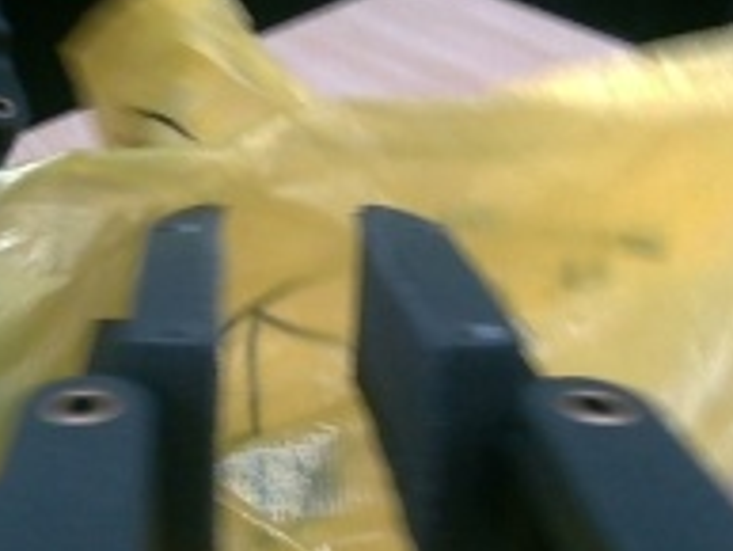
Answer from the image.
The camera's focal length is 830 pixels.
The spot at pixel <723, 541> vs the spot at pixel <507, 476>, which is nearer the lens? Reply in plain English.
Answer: The spot at pixel <723, 541> is closest.
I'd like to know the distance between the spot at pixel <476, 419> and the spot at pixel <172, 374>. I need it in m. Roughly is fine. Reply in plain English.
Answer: Approximately 0.03 metres.
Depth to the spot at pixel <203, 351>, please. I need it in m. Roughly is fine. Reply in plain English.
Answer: The camera is 0.08 metres from the spot at pixel <203, 351>.
